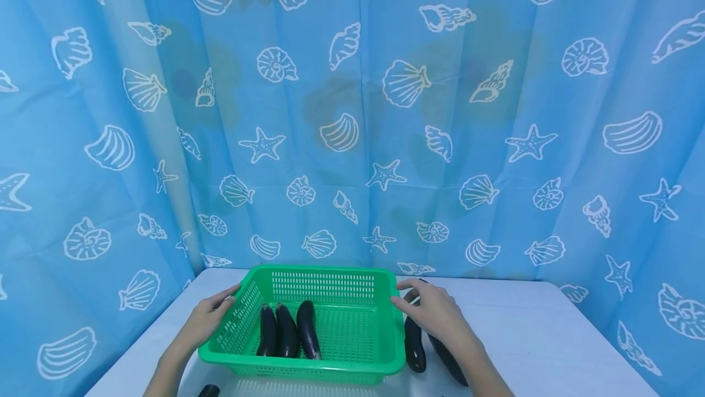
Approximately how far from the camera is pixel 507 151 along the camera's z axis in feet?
2.04

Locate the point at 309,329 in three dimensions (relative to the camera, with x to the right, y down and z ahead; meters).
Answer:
(-0.078, 0.301, 0.574)

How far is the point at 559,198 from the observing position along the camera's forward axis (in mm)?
659

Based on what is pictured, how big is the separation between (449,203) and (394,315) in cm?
31.9

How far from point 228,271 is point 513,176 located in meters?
0.81

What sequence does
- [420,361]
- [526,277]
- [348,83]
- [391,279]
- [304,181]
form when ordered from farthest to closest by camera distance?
[526,277] > [304,181] > [391,279] > [348,83] > [420,361]

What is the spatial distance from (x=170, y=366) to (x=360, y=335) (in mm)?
348

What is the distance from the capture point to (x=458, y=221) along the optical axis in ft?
2.27

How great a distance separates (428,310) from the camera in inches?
16.17

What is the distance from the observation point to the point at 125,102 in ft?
1.84

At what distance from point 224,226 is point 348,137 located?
1.444 ft

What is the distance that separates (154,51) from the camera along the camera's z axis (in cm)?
59.6

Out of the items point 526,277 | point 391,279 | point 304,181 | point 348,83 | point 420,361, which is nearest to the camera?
point 420,361

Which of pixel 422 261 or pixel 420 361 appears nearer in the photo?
pixel 420 361

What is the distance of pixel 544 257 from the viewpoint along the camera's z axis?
728 mm

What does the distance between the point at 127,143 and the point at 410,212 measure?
2.120 ft

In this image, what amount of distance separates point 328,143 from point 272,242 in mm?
347

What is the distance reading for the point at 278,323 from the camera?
1.948 feet

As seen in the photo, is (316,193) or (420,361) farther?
(316,193)

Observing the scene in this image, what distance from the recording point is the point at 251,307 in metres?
0.61

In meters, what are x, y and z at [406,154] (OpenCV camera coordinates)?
(0.139, -0.114, 0.634)

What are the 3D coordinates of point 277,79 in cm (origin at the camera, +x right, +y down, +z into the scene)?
(-14.7, -28.2, 58.0)
